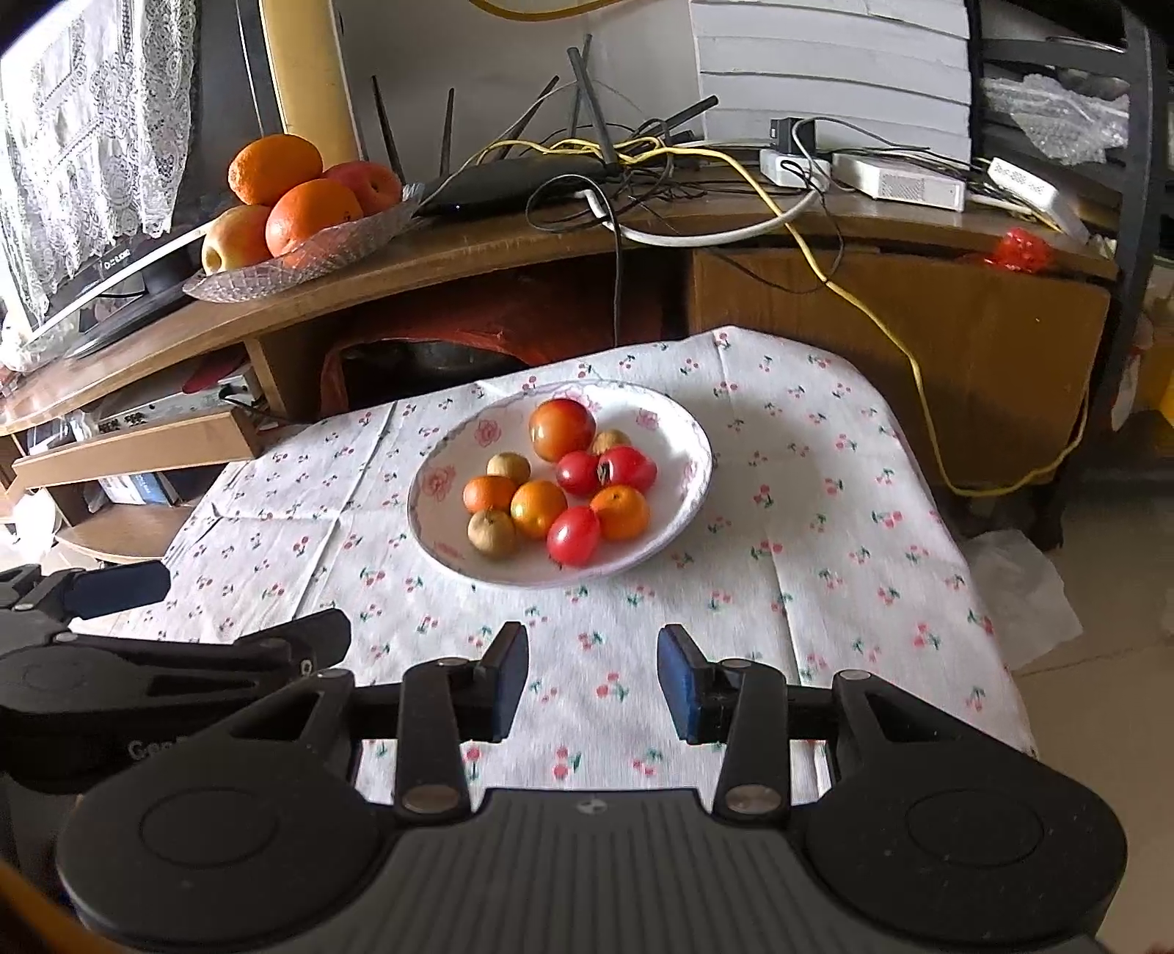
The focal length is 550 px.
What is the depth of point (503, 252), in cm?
37.8
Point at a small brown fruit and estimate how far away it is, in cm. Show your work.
Location: (491, 528)
Endpoints: (487, 510), (497, 558)
Apparent span = sqrt((497 - 487)**2 + (558 - 510)**2) = 49 px
Real span ~ 2.7 cm
Depth = focal length * real span / apparent span = 550 * 2.7 / 49 = 30.3 cm
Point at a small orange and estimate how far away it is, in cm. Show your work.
Location: (621, 508)
Endpoints: (611, 486), (632, 538)
Apparent span = sqrt((632 - 611)**2 + (538 - 486)**2) = 56 px
Real span ~ 3.0 cm
Depth = focal length * real span / apparent span = 550 * 3.0 / 56 = 29.5 cm
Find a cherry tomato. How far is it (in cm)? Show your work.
Location: (572, 538)
Endpoints: (560, 563), (588, 507)
Apparent span = sqrt((588 - 560)**2 + (563 - 507)**2) = 63 px
Real span ~ 3.2 cm
Depth = focal length * real span / apparent span = 550 * 3.2 / 63 = 27.9 cm
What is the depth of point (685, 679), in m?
0.105
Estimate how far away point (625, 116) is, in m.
0.600
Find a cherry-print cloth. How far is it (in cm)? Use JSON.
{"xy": [817, 561], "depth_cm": 27.9}
